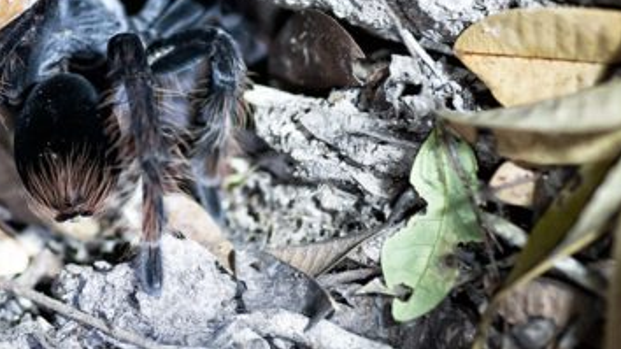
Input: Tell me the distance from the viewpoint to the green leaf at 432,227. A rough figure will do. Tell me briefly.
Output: Somewhere near 0.32 metres.
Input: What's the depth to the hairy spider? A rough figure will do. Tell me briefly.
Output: 0.37 metres.
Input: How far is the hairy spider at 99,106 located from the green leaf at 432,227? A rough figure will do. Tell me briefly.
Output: 0.10 metres or so.
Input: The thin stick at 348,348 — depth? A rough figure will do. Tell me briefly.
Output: Depth: 0.31 metres.
